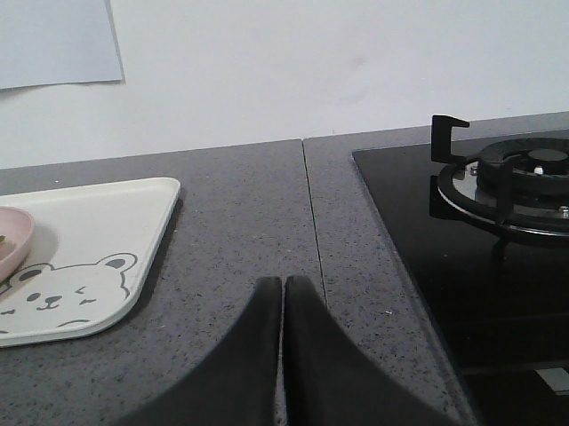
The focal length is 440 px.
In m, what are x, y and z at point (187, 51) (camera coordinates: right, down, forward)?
(-0.137, -0.206, 0.631)

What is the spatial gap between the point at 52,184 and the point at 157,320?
1.241 feet

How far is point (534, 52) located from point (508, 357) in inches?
21.42

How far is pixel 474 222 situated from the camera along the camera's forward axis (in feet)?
1.276

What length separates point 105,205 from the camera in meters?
0.504

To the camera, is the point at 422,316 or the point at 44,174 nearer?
the point at 422,316

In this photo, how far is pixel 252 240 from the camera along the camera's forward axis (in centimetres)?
40.5

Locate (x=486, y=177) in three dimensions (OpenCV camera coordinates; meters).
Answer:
(0.187, -0.018, 0.411)

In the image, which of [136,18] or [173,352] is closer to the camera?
[173,352]

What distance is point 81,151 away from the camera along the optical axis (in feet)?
2.261

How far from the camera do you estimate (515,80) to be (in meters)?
0.657

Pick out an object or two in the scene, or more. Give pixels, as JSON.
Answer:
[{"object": "black hob", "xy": [444, 240]}]

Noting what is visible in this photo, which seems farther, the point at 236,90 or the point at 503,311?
the point at 236,90

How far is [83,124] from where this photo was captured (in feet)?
2.203

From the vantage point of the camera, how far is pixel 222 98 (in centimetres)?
66.0

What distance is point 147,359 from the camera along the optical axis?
0.278 meters

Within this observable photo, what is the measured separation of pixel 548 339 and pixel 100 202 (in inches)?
17.77

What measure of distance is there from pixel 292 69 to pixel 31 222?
1.300ft
